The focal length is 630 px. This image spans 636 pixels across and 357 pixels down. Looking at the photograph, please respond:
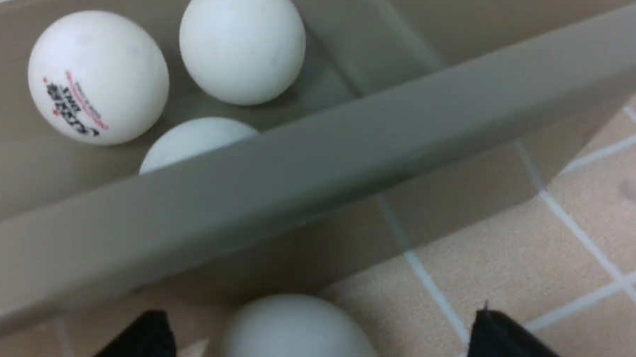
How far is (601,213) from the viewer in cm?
19.5

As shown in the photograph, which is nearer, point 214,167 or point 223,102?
point 214,167

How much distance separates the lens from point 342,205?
3.38 inches

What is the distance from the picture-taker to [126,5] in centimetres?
25.3

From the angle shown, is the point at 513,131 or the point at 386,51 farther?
the point at 386,51

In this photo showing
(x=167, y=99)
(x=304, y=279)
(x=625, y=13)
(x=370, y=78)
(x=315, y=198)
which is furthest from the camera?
(x=370, y=78)

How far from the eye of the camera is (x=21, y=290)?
2.85 inches

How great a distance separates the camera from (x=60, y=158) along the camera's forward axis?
7.95 inches

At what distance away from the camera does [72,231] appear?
78mm

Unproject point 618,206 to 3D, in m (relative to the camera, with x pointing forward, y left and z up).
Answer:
(0.196, -0.092, -0.009)

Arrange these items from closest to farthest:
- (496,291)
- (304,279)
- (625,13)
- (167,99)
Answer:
(625,13), (304,279), (496,291), (167,99)

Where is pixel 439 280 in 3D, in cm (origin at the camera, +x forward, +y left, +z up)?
(17.8, -3.4, -2.9)

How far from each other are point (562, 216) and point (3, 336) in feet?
0.54

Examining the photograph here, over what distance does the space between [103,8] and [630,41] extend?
0.21 m

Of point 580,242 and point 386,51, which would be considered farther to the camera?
point 386,51

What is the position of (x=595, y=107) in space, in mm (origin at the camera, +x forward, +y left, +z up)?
(98, -42, 11)

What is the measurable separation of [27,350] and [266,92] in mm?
112

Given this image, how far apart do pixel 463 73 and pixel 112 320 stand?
0.253 ft

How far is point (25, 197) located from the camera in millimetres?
192

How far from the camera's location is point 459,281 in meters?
0.18

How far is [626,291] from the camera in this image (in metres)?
0.18

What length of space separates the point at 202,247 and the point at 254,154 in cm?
1.5

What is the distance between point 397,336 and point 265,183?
0.10 metres
